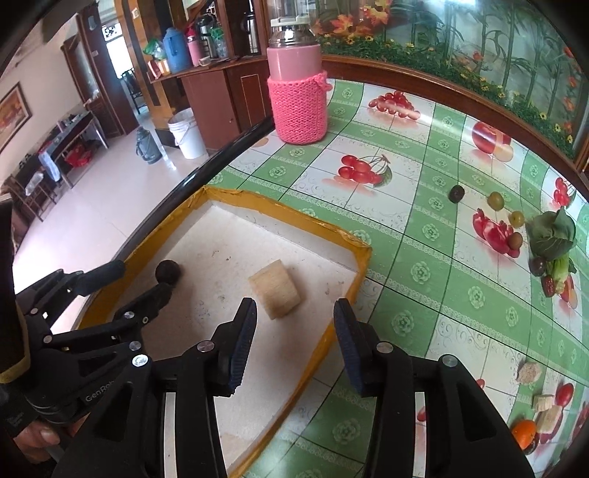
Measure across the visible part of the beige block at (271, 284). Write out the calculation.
True size ≈ 3.7 cm
Endpoints: (262, 268), (288, 312)
Apparent size = √((288 - 262)² + (312 - 268)²) = 51 px
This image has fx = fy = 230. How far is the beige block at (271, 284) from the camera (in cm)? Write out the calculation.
Distance = focal length × true size / apparent size = 230 × 3.7 / 51 = 16.7 cm
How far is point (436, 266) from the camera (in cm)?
18.2
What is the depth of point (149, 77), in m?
1.112
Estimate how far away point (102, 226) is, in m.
1.339
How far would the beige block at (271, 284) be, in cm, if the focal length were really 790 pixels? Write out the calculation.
Distance = focal length × true size / apparent size = 790 × 3.7 / 51 = 57.3 cm
